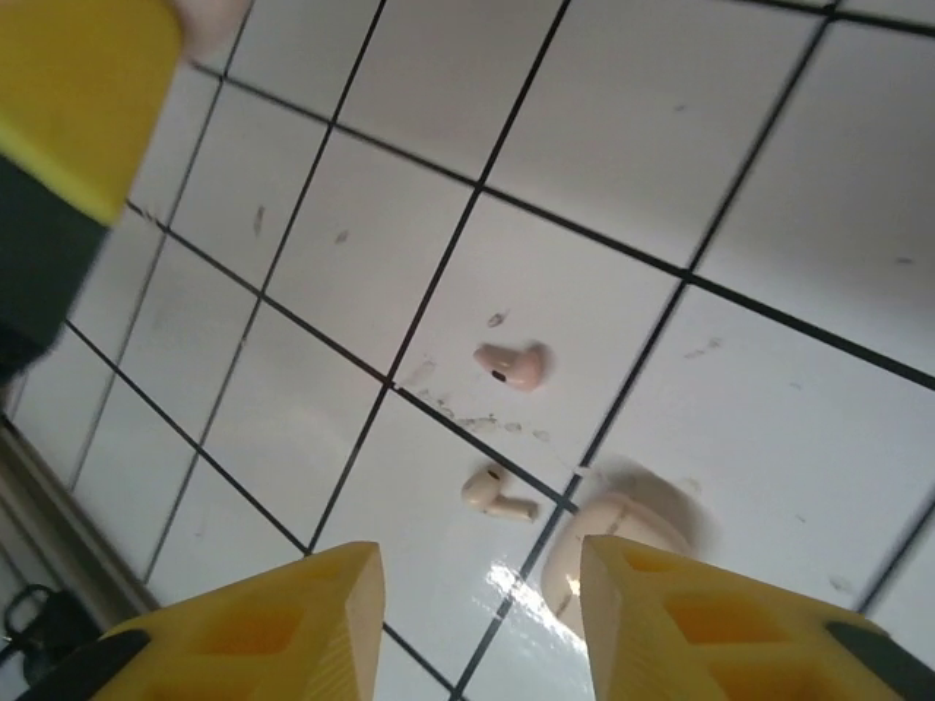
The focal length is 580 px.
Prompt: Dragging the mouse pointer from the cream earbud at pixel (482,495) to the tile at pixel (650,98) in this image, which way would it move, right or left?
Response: Right

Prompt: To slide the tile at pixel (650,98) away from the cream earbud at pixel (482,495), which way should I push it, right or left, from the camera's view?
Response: Right

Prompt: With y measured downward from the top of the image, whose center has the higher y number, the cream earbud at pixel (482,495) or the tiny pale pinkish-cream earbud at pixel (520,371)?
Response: The cream earbud

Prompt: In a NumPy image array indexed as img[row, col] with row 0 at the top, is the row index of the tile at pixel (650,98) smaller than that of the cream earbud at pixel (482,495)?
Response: Yes

